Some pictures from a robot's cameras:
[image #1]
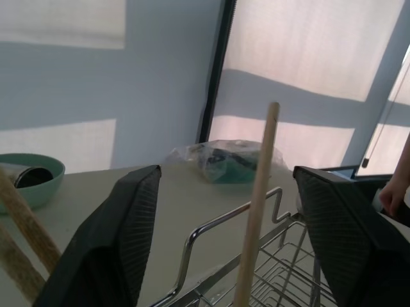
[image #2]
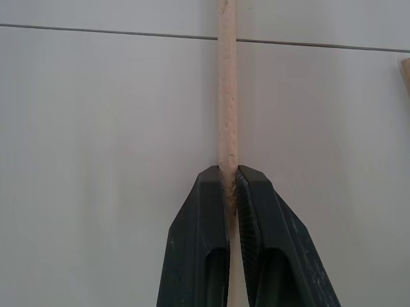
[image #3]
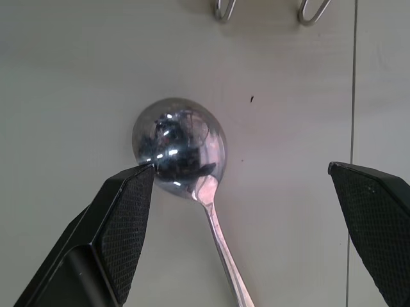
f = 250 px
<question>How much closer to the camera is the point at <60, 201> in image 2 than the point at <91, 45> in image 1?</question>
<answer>53.7 cm</answer>
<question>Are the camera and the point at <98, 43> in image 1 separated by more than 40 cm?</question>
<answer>yes</answer>
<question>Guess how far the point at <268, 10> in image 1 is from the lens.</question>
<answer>90.8 cm</answer>
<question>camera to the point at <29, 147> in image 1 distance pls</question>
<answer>63.1 cm</answer>
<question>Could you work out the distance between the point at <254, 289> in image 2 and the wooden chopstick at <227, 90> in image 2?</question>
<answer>6.9 cm</answer>
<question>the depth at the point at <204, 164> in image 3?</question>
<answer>11.9 cm</answer>
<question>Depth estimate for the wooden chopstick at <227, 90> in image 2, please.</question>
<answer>9.9 cm</answer>
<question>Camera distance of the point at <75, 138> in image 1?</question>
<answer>69.9 cm</answer>
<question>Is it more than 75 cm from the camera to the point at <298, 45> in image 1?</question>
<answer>yes</answer>
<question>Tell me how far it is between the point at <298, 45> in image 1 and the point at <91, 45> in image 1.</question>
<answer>82.6 cm</answer>
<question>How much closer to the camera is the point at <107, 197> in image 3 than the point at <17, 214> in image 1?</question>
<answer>4.2 cm</answer>
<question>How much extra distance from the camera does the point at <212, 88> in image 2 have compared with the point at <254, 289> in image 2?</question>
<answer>4.1 cm</answer>
